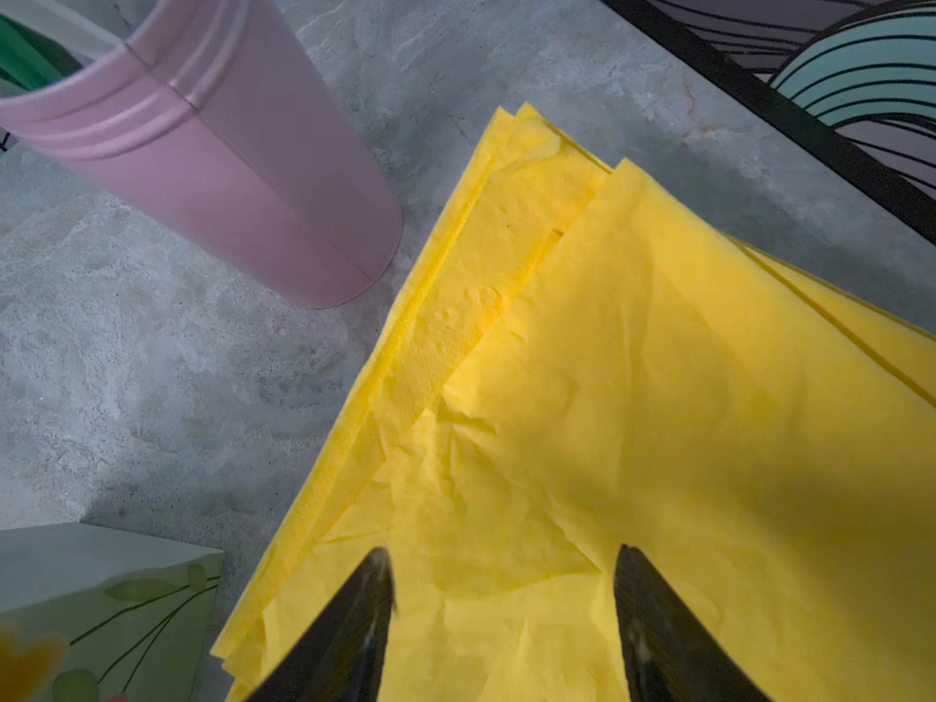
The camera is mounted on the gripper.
Does the left half of the photo contain less or more of the yellow bag at <610, 388> than the right half?
(A) more
(B) less
Answer: B
Would the centre of the photo get closer to the yellow bag at <610, 388> if the yellow bag at <610, 388> were nudged slightly rightward?
(A) yes
(B) no
Answer: B
If I rotate the picture 270 degrees clockwise, is the gripper above or below the pink cup at <200, 120>?
(A) below
(B) above
Answer: B
